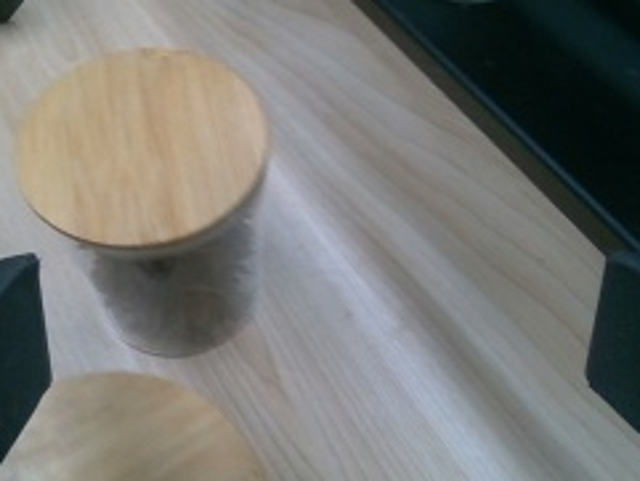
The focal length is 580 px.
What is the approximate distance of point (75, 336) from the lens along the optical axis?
207 mm

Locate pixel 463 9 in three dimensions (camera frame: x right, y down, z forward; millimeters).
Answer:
(73, -119, 302)

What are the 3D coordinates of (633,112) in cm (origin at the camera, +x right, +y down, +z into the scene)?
(14.1, -5.8, 27.5)

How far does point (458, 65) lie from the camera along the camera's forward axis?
280 mm

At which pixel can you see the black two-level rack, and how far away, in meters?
(633, 86), 0.284 meters

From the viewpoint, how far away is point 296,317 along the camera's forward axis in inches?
8.70

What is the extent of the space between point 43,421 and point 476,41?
25.9 centimetres

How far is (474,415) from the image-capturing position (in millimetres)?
210

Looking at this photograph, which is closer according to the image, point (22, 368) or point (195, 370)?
point (22, 368)

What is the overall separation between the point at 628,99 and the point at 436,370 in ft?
0.533

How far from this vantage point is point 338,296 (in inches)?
8.95

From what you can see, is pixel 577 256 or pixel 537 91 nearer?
pixel 577 256

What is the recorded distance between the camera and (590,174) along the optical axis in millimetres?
253

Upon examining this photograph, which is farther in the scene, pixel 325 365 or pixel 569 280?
pixel 569 280

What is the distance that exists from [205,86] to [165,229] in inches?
1.90

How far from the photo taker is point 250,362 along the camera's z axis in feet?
0.689

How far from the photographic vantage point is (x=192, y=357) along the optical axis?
20.9 centimetres

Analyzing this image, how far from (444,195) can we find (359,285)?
0.196 ft
